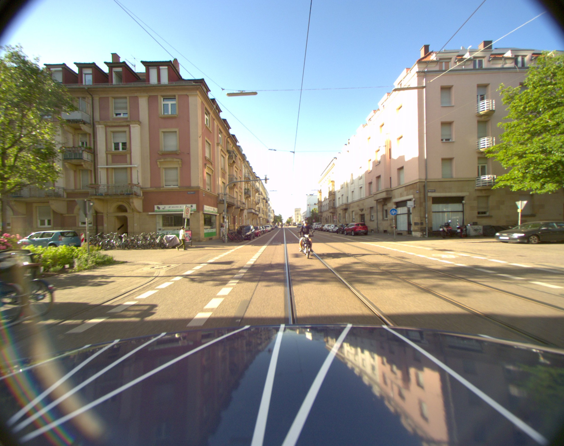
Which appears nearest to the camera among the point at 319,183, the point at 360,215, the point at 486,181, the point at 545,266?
the point at 545,266

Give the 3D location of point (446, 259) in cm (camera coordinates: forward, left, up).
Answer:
(826, -681, -142)

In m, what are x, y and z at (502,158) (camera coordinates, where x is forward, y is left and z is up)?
(15.23, -16.87, 5.13)

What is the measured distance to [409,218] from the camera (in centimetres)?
1989

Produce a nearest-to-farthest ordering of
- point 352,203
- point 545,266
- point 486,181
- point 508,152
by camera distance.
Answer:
point 545,266
point 508,152
point 486,181
point 352,203

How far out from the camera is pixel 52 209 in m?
17.9

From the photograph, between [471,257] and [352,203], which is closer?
[471,257]

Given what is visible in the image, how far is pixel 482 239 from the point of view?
50.7 feet

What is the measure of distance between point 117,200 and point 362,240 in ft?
73.4

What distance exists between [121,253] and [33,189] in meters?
7.50

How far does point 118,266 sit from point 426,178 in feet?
75.4

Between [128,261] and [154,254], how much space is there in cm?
196

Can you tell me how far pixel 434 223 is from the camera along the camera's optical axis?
18166mm

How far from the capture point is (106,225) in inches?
703

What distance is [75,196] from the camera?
1814 cm

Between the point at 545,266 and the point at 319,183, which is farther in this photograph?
the point at 319,183

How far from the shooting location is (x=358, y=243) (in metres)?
15.2

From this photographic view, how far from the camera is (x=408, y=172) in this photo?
19.3m

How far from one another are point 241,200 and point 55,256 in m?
29.0

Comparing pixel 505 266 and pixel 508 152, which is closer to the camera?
pixel 505 266

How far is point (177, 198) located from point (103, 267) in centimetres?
1045

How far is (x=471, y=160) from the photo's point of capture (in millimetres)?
17690

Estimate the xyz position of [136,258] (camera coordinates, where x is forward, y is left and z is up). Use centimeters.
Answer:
(1156, 854, -194)
